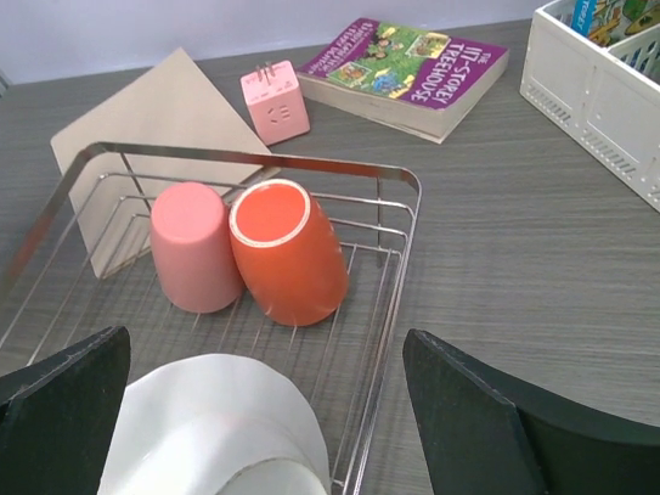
**If a bug swapped left and right in a detector, which object would it wrongly call the left one, the purple book or the pink cup near (196, 268)?**
The purple book.

**If the robot finishes with the pink cup near (196, 268) and moves on to the purple book, is its sideways motion in the image to the right or left?**
Right.

**If you swept your eyes down from the top edge of the picture, which of the pink cup near (196, 268) or the purple book would you come to first?**
The purple book.

**A robot reported the purple book as the more distant object compared with the orange cup near (288, 256). Was that report accurate?**
Yes.

